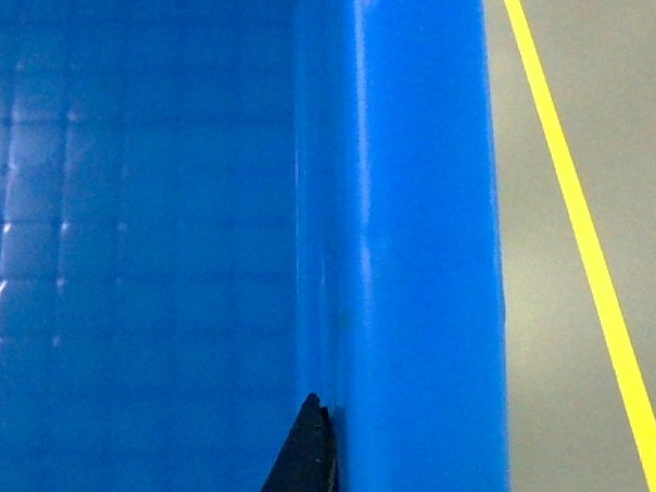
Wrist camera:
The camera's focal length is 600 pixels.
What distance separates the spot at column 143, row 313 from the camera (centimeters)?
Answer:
About 21.3 centimeters.
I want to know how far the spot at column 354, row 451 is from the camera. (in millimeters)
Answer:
About 66 millimeters.
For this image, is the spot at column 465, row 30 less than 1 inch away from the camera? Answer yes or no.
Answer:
No.
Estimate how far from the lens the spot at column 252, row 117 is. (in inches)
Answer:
About 9.2 inches.
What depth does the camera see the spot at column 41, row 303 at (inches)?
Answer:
About 8.4 inches.
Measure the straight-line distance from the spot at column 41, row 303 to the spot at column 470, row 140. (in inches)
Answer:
About 7.6 inches.
